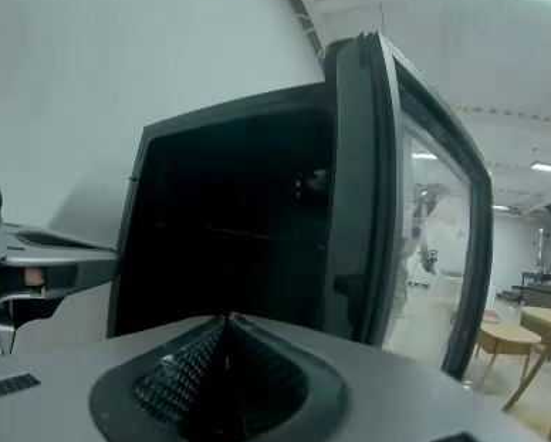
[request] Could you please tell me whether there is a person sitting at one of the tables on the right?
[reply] No, nobody is sitting at the tables on the right.
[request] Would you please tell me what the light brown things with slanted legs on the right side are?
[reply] They appear to be wooden tables.
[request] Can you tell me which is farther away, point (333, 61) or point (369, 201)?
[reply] Comparing how far point (333, 61) and point (369, 201) are from the camera, the farther is point (333, 61).
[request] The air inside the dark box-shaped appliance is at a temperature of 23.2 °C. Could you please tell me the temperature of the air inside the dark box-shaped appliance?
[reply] 23.2 °C
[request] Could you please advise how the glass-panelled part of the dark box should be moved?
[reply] Please swing it slowly and gently on its hinged side, taking care not to knock the glass panel.
